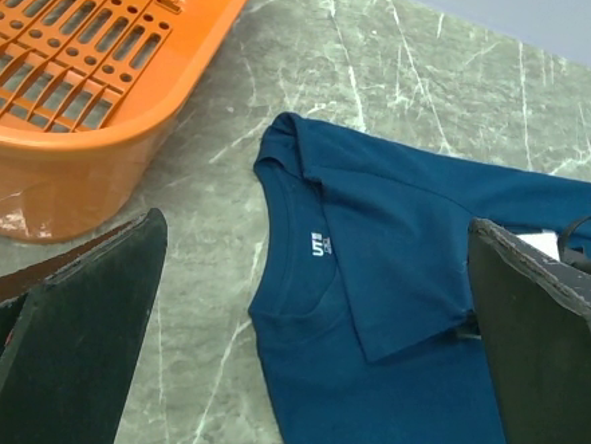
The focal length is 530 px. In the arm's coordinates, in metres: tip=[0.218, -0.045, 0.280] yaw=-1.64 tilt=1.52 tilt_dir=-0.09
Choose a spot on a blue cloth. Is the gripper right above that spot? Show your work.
Blue cloth: at (383, 400)
Where the gripper would land: (150, 409)
Offset right in the picture ≈ 0.175 m
Offset up in the picture ≈ 0.023 m
Picture right, in the arm's axes = (cos(yaw), sin(yaw)) = (cos(-1.64), sin(-1.64)) = (-0.069, -0.998)
Picture up, in the arm's axes = (-sin(yaw), cos(yaw)) = (0.998, -0.069)
Move = offset right · picture right + offset up · picture up = 0.175 · (-0.069, -0.998) + 0.023 · (0.998, -0.069) = (0.011, -0.176) m
Goal = tip + move = (0.218, -0.045) + (0.011, -0.176) = (0.229, -0.221) m
Distance to move = √(0.011² + (-0.176)²) = 0.176 m
Lined up (within 0.02 m)? 0.176 ≥ 0.02, so no
